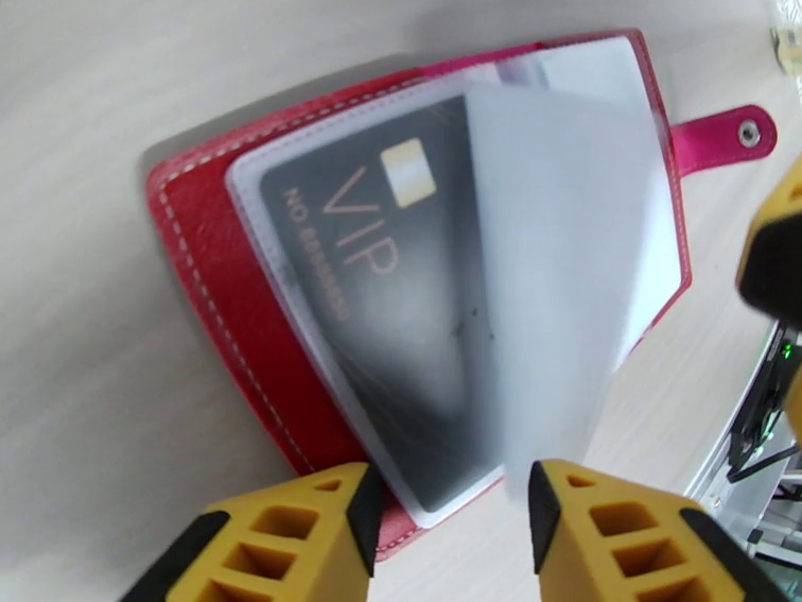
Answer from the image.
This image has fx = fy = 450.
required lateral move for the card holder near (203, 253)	left
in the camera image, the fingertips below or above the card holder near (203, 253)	below
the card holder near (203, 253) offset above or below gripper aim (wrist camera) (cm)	up by 5.7
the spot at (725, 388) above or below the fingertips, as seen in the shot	above
